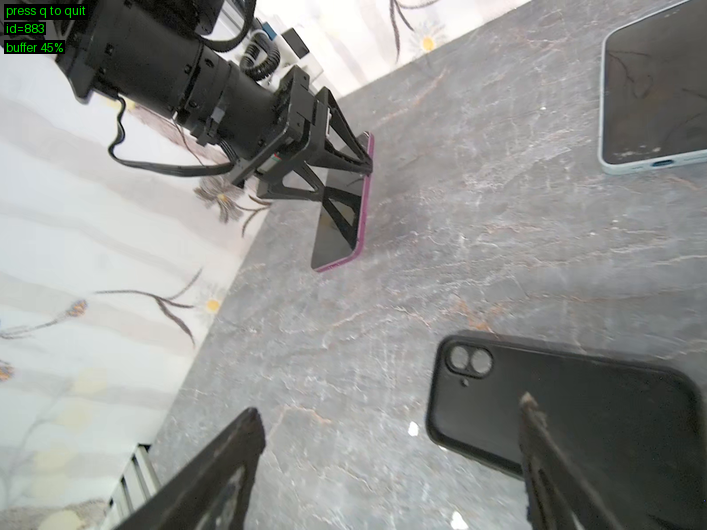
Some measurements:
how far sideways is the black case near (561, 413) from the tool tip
It comes to 11.0 cm to the right.
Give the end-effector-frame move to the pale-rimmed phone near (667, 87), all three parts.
21.4 cm to the right, 9.1 cm up and 19.0 cm forward.
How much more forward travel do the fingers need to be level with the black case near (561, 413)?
About 6.1 cm.
